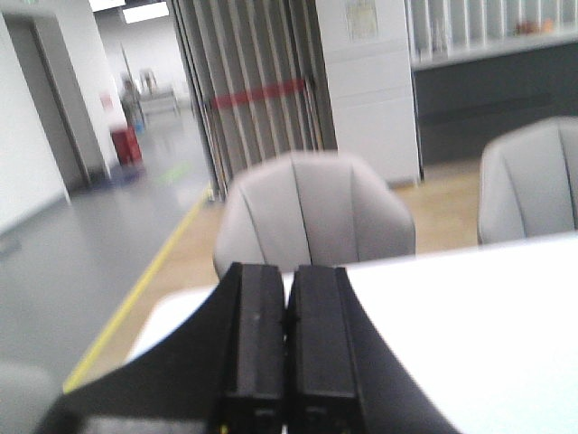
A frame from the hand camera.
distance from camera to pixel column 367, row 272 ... 85.8 centimeters
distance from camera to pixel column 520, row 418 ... 50.2 centimeters
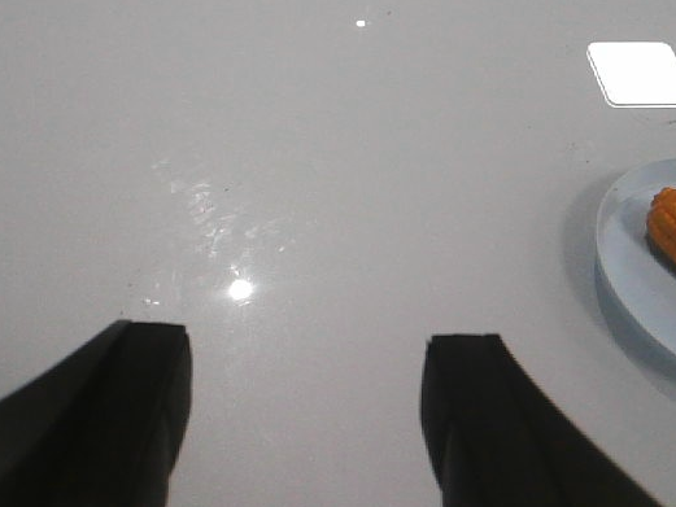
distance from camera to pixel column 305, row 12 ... 58.5 centimeters
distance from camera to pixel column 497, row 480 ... 8.1 centimeters
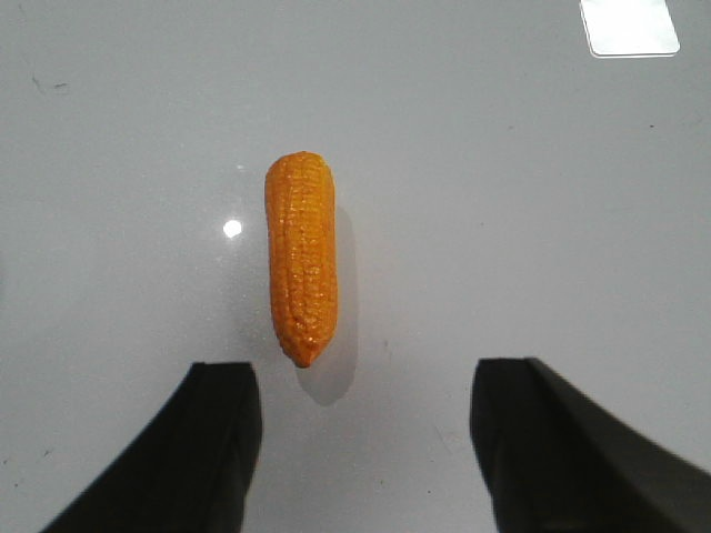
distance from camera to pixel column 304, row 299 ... 29.9 centimeters
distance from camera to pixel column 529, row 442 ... 9.0 centimeters
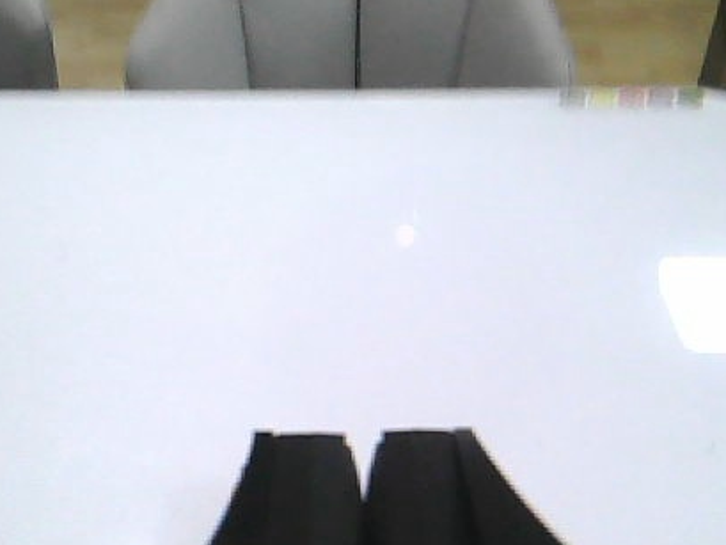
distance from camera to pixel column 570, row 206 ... 70.5 centimeters
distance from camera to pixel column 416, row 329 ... 59.0 centimeters
